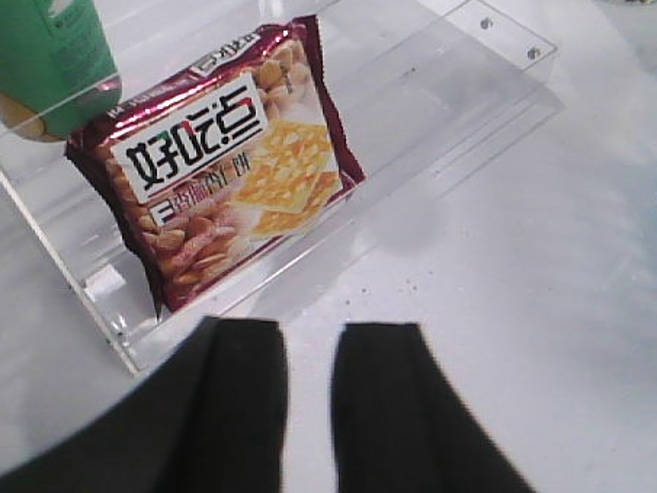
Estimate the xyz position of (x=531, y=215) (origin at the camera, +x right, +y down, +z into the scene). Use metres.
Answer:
(0.127, -0.019, 0.450)

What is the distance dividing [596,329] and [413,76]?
0.733 ft

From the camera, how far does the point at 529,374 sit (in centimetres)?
39.4

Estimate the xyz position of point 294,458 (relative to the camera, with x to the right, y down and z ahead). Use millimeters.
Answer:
(-18, 108, 373)

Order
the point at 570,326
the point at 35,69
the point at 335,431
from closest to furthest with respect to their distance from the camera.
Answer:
1. the point at 335,431
2. the point at 35,69
3. the point at 570,326

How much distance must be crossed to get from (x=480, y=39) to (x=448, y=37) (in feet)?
0.079

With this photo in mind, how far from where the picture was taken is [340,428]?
3.50 inches

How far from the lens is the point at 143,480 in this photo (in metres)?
0.073

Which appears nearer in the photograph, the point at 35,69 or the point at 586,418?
the point at 35,69

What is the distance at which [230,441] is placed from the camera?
0.085 m

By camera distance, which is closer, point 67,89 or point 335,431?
point 335,431

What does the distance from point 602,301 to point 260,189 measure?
0.674 feet

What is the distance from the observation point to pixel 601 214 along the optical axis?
44.9 centimetres

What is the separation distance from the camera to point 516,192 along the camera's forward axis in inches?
18.13

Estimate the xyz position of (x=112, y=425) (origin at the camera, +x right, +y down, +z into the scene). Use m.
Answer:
(-0.026, 0.021, 0.086)

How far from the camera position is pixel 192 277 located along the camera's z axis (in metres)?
0.389

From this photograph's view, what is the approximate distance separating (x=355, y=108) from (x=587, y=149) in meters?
0.160

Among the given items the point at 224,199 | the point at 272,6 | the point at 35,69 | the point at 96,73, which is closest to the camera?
the point at 35,69

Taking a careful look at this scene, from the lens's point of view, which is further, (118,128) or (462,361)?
(462,361)

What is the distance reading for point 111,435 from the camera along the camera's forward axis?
8.3 centimetres

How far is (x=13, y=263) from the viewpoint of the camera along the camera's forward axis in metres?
0.444

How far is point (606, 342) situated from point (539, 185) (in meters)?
0.111

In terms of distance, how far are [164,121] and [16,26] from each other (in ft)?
0.245
